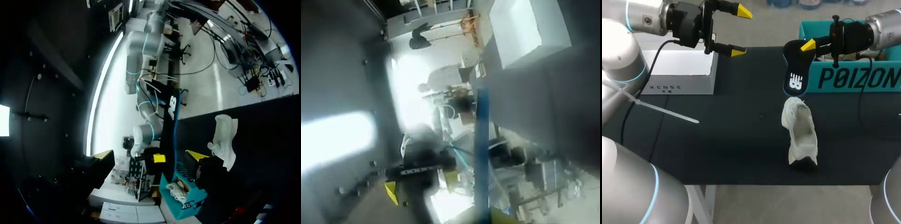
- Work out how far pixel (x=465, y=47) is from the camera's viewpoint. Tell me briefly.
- About 15.5 ft from the camera.
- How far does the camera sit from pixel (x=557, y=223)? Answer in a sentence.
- I'd estimate 6.5 ft.
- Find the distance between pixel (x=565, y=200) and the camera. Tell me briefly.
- 5.7 ft, roughly.
